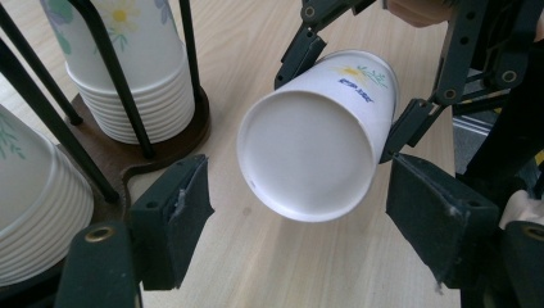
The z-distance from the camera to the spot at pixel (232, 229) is 19 centimetres.
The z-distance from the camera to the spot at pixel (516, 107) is 37 centimetres.
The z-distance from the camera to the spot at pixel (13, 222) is 12 centimetres.
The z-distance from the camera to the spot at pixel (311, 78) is 11 centimetres.
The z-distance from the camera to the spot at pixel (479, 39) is 13 centimetres.
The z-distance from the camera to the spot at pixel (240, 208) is 20 centimetres.
